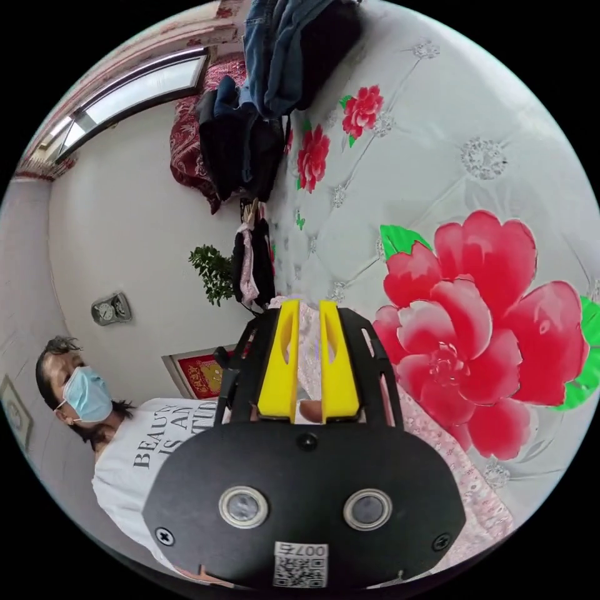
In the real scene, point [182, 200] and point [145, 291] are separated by 88 centimetres, point to point.
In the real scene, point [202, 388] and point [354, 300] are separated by 257 centimetres, point to point.
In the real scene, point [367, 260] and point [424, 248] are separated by 7 centimetres, point to point.
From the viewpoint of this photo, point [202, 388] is 206 centimetres away.
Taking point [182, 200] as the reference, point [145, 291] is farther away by 17 centimetres.
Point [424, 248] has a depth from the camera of 11 centimetres.
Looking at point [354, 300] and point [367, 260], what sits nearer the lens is point [367, 260].
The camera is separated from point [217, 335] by 162 centimetres.
